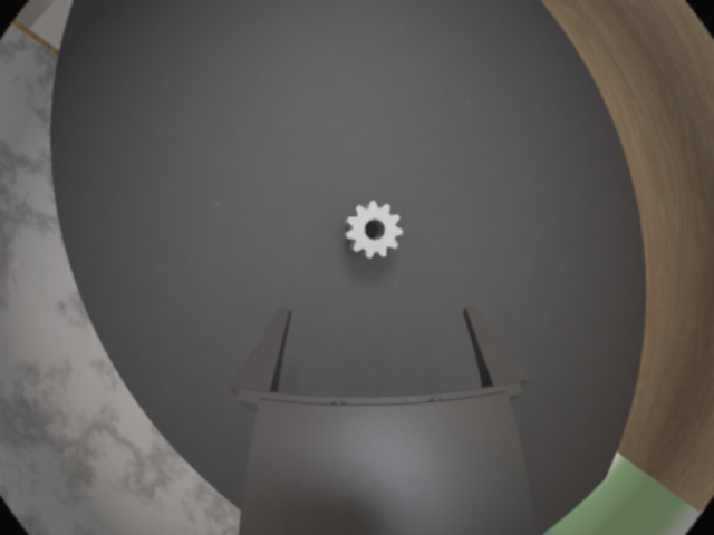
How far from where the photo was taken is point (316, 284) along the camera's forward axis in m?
0.17

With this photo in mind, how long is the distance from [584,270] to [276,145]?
1.030ft

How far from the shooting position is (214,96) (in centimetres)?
14.6

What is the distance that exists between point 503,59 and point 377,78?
14.4cm

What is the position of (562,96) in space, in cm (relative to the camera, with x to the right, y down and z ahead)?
(23.2, -19.3, 18.6)

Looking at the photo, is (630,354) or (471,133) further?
(630,354)

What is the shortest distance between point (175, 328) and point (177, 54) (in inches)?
9.05

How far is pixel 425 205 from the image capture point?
6.95 inches

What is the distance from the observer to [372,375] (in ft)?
0.60

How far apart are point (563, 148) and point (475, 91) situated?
0.12 m

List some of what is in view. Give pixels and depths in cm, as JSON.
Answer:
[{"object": "gear", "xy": [383, 229], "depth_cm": 15.8}]

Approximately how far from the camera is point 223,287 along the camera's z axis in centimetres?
16.3

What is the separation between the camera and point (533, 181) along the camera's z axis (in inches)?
7.41

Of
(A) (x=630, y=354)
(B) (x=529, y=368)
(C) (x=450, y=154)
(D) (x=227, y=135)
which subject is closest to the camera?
(D) (x=227, y=135)

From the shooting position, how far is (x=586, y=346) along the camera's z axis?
22.3 centimetres

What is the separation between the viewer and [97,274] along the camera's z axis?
0.14 m

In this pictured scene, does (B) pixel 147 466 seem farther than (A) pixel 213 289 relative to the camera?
Yes

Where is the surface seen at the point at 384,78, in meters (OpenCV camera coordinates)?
(0.021, -0.142, 0.162)
